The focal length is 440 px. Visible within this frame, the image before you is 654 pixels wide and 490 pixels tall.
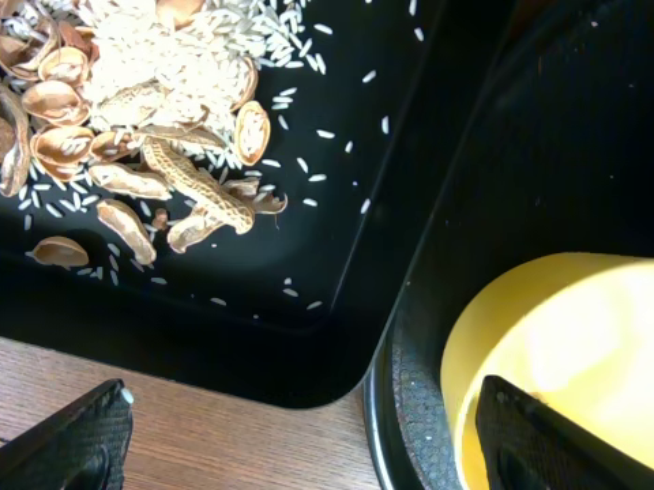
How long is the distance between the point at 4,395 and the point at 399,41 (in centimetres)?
22.2

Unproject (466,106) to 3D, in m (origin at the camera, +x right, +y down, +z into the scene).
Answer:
(0.043, -0.042, 0.137)

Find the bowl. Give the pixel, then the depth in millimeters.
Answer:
(593,354), 198 millimeters

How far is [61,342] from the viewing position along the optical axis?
14.1 cm

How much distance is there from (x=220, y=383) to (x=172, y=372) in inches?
0.65

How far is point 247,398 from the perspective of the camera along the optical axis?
5.89 inches

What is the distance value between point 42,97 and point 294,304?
4.75 inches

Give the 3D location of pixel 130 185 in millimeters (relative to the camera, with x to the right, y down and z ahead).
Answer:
(-73, -22, 161)

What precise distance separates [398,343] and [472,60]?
0.379 feet

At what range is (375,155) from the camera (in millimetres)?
173

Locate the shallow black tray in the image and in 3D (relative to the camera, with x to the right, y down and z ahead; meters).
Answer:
(279, 340), at (-0.020, 0.040, 0.186)

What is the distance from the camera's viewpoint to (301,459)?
211 millimetres

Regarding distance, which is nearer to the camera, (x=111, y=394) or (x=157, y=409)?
(x=111, y=394)

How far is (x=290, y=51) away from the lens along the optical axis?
0.522ft

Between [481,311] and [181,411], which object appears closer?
[481,311]

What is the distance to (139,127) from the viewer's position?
0.514 ft

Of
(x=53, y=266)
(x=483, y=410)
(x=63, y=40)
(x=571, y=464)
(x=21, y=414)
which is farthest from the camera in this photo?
(x=21, y=414)

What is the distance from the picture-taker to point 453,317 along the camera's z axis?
19.4 centimetres

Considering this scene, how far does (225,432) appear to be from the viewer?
0.20 meters
